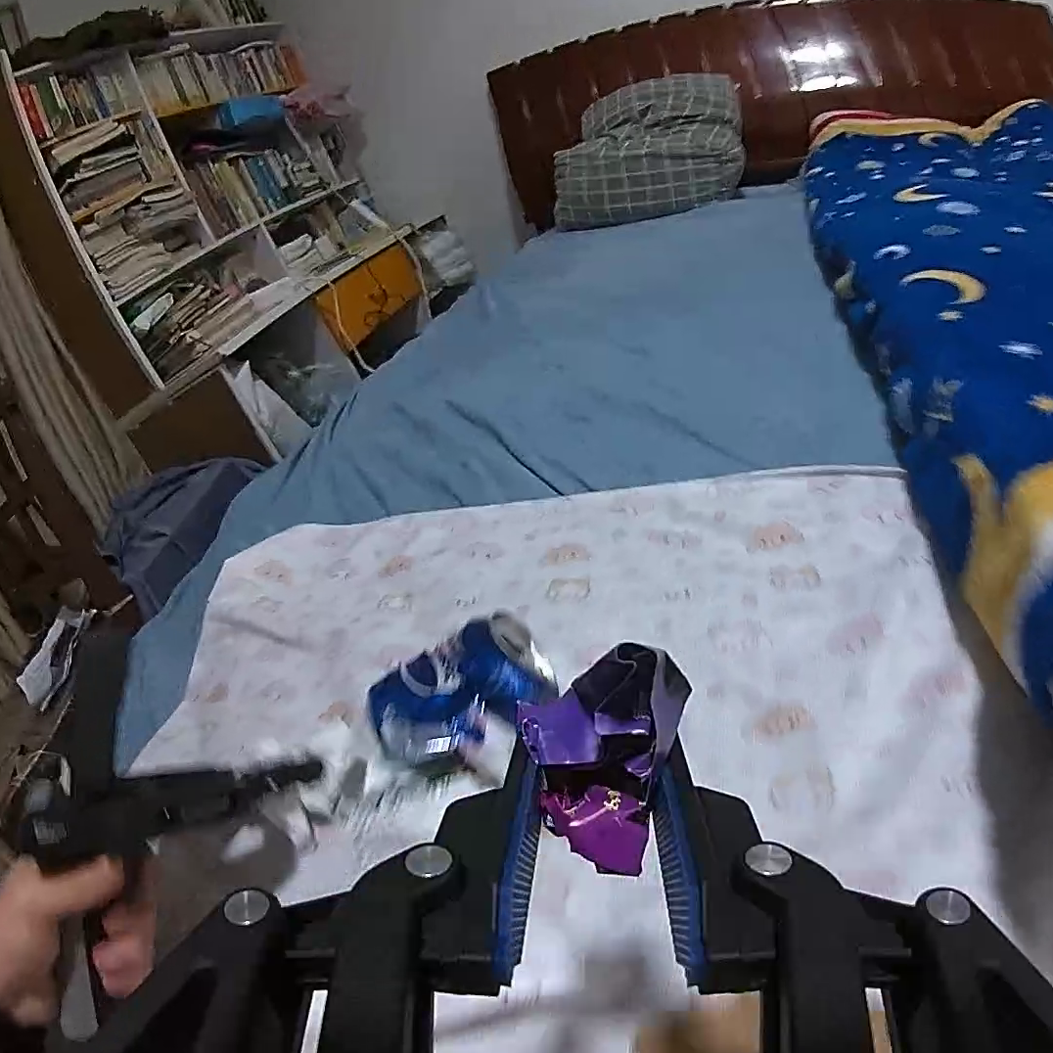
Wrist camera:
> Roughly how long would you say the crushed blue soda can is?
3.6 in
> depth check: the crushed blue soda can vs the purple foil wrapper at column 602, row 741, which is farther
the crushed blue soda can
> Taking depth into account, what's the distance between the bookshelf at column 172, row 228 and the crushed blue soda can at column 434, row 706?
64.3 in
